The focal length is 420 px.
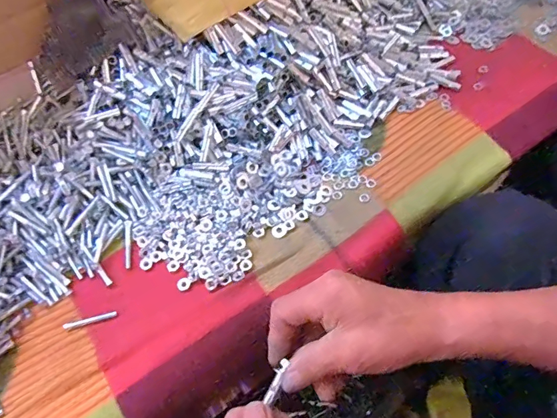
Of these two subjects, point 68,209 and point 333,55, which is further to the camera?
point 333,55

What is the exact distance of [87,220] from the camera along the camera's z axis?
19.38 inches

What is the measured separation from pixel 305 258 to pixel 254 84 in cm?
22.4

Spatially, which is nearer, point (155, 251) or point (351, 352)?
point (351, 352)

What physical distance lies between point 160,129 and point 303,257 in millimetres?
229

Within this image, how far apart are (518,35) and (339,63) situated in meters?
0.29

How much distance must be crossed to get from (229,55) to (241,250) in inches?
9.63

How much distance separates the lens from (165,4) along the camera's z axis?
50.5cm

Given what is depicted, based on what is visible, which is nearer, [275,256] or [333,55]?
[275,256]

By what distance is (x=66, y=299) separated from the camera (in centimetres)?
46.3

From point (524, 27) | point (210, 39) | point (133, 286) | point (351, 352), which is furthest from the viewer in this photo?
point (524, 27)

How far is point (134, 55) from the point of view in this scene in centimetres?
52.2

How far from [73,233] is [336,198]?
32.0 centimetres

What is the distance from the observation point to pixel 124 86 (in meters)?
0.51

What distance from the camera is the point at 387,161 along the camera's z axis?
0.54 m

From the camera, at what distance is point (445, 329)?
308mm

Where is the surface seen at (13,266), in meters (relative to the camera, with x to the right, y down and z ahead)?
(-0.312, 0.067, 0.475)

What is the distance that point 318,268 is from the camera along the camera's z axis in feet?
1.52

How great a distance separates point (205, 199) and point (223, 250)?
0.07 metres

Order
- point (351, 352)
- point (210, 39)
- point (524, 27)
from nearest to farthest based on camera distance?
point (351, 352), point (210, 39), point (524, 27)

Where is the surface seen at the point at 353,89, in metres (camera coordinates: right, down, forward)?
(0.101, -0.162, 0.576)

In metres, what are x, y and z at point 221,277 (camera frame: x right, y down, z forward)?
(-0.064, 0.076, 0.461)

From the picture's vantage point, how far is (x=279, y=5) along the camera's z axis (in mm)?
541
